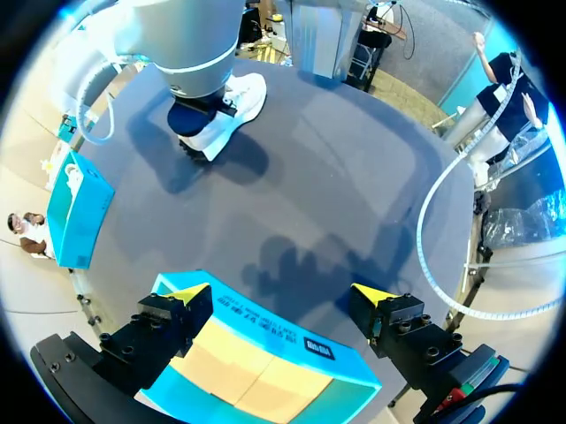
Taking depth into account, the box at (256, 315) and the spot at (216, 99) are 357 millimetres apart.
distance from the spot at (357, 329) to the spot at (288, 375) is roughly 176 millimetres
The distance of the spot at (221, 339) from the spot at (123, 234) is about 377 millimetres.
